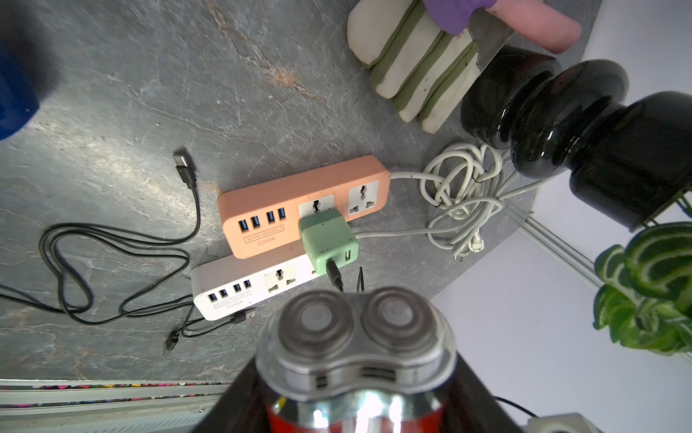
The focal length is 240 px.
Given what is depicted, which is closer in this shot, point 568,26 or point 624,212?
point 624,212

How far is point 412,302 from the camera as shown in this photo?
68mm

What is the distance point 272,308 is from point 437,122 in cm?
30.2

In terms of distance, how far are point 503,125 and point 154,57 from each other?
28.5 cm

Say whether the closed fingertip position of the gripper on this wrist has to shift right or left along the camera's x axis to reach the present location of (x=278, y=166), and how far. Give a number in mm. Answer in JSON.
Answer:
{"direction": "left", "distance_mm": 61}

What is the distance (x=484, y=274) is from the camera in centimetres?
71.4

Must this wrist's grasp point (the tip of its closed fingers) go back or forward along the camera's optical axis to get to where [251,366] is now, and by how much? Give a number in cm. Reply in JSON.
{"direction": "back", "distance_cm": 3.0}

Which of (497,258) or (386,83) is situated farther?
(497,258)

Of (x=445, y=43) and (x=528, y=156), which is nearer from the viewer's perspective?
(x=445, y=43)

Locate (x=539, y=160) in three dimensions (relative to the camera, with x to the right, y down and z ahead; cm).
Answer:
(17.8, -4.6, 22.7)

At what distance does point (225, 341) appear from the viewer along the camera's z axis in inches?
13.11

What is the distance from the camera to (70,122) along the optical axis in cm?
13.4

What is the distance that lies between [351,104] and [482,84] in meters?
0.148

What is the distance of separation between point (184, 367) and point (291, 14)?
40.2 cm

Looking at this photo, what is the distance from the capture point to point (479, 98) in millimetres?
258

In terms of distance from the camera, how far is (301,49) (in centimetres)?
16.6

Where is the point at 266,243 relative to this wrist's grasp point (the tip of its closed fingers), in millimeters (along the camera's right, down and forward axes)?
(-74, -25, 121)

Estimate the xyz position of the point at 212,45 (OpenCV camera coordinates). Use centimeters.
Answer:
(-8.1, -9.3, 14.3)

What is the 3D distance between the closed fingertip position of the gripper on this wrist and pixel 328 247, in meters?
0.107

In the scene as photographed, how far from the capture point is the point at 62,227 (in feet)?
0.531

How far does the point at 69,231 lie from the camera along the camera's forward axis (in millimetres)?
165

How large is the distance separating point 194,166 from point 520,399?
2.633 ft

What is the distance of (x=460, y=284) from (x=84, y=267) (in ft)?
2.549

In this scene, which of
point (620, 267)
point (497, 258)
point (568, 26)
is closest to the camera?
point (620, 267)

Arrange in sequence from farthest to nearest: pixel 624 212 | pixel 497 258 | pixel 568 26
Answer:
pixel 497 258 > pixel 568 26 > pixel 624 212

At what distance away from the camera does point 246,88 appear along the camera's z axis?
0.541 feet

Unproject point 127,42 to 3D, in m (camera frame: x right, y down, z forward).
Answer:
(-0.116, -0.084, 0.127)
